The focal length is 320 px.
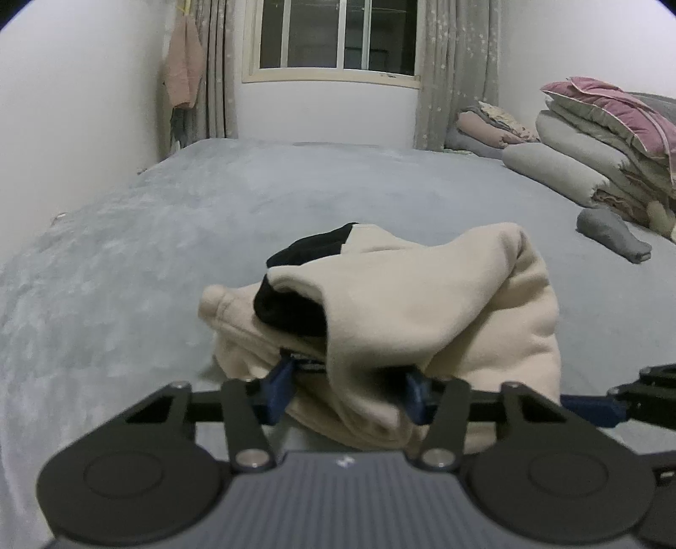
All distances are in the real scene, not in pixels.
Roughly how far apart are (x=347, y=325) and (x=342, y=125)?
2403mm

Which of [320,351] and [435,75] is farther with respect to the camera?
[435,75]

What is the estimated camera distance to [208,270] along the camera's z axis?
281 millimetres

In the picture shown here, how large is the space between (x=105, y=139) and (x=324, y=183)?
1.478m

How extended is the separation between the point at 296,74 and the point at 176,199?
204.8cm

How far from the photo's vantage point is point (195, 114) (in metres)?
1.754

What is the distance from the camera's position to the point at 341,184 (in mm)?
598

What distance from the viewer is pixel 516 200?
2.142ft

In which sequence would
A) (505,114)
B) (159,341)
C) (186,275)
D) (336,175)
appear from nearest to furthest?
(159,341) < (186,275) < (336,175) < (505,114)

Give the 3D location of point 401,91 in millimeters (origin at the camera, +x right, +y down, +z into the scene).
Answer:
(432, -1555, 2060)

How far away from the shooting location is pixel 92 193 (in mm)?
1134

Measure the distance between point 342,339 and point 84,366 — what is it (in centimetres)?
18.9

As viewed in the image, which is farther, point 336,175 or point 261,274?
point 336,175

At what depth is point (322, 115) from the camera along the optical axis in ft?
6.873

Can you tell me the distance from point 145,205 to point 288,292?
473 millimetres

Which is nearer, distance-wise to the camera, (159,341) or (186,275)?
(159,341)

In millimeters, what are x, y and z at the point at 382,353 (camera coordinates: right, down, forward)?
(15, 25, 123)

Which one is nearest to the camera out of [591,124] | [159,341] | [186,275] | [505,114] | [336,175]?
[159,341]

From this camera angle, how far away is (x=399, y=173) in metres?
0.754

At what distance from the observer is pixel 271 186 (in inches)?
22.51

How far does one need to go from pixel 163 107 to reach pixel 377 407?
8.423 ft

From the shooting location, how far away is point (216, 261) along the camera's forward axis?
0.296 meters

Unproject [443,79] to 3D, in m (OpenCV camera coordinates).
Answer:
(0.738, -1.607, 1.905)
